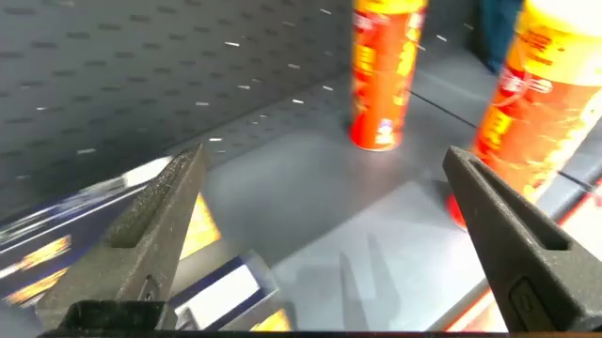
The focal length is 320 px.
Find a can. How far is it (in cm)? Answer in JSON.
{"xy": [388, 19], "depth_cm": 28.2}
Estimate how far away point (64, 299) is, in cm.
6.5
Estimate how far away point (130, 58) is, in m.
0.279
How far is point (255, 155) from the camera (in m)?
0.408
